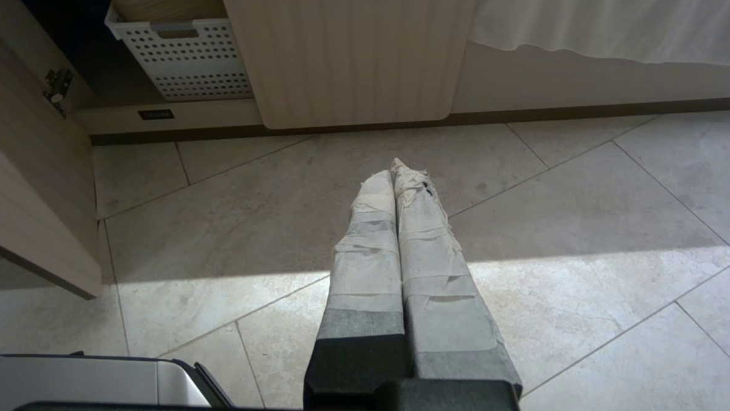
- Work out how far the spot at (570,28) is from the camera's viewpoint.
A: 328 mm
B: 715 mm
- B
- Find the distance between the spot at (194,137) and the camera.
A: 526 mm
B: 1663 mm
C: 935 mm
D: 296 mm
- C
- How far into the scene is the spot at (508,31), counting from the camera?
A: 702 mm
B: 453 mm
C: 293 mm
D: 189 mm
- A
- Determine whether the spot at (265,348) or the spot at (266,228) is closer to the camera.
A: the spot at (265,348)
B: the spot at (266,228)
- A
